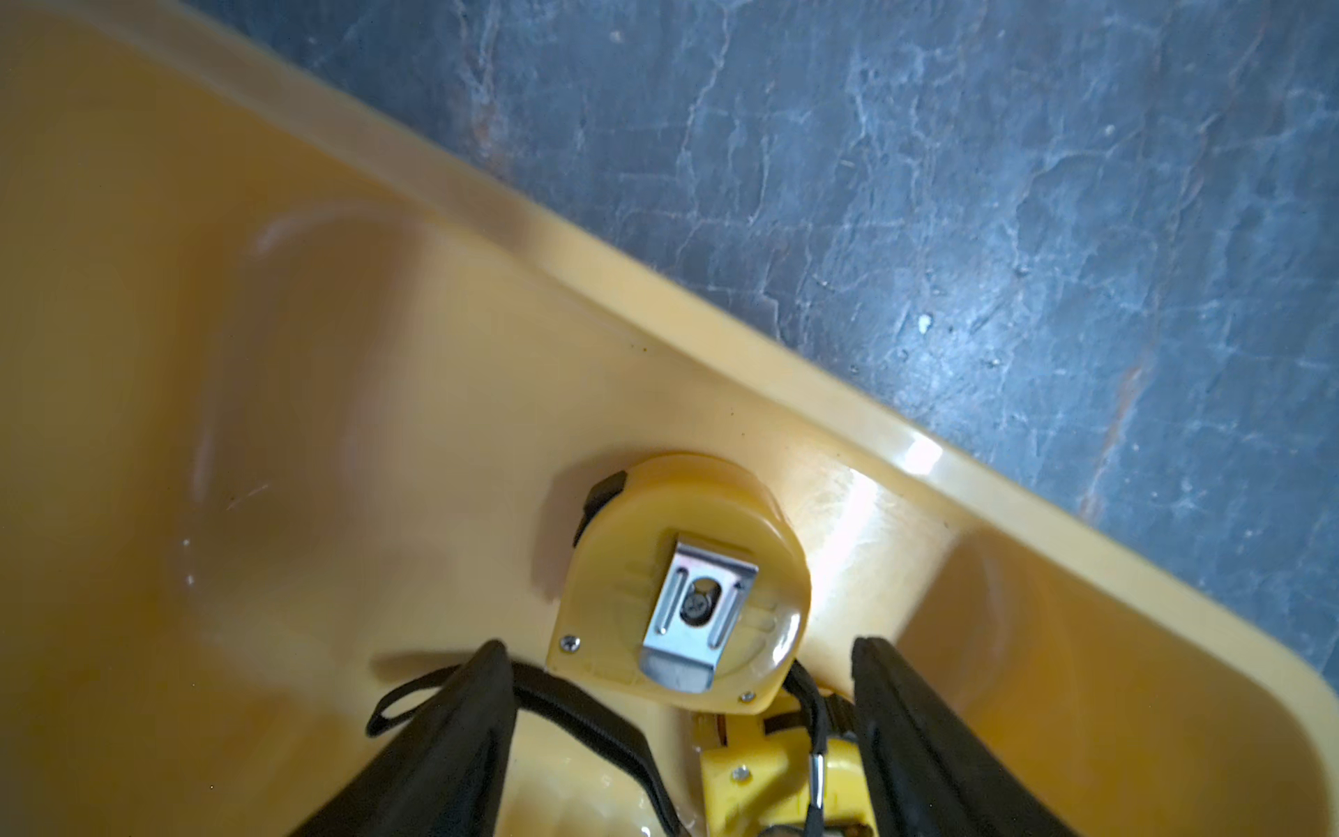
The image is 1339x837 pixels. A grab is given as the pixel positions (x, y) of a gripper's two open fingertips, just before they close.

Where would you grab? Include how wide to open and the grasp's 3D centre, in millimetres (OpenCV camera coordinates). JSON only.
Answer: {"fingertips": [[535, 521], [831, 594]], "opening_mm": 79, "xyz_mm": [2, 37, 121]}

